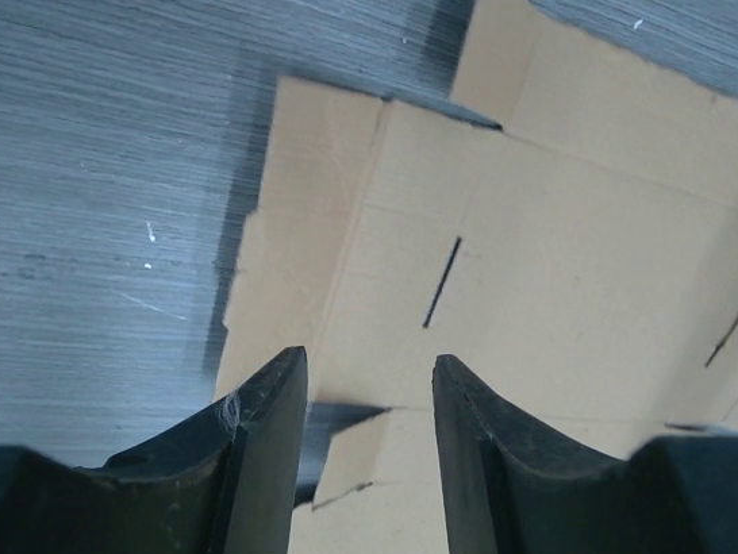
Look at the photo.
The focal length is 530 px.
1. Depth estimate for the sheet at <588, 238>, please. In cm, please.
33.0 cm.
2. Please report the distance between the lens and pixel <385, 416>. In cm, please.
34.2 cm.
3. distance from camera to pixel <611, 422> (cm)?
41.4 cm.
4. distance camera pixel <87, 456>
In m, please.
0.289 m.
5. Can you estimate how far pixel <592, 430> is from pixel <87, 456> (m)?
0.356 m.
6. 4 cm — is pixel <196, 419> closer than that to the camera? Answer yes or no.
No.
